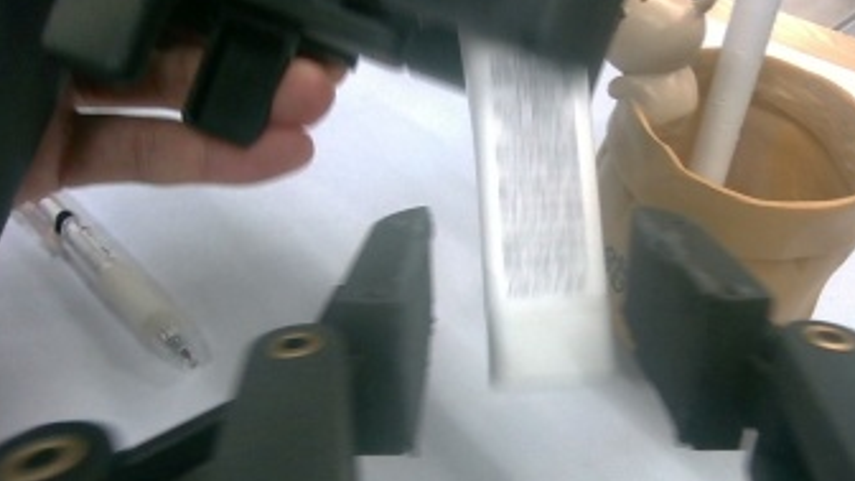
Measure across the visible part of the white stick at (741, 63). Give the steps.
Actual size ≈ 1.2 cm
Edge pixels: (718, 57), (760, 69)
Size in the image = √((760 − 718)² + (69 − 57)²) = 44 px
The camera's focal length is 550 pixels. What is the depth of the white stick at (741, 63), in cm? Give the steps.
Distance = focal length × actual size / size in the image = 550 × 1.2 / 44 = 15.0 cm
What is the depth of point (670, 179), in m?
0.136
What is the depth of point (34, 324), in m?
0.188
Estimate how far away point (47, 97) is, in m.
0.119
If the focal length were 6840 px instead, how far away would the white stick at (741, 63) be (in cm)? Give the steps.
Distance = focal length × actual size / size in the image = 6840 × 1.2 / 44 = 186.5 cm
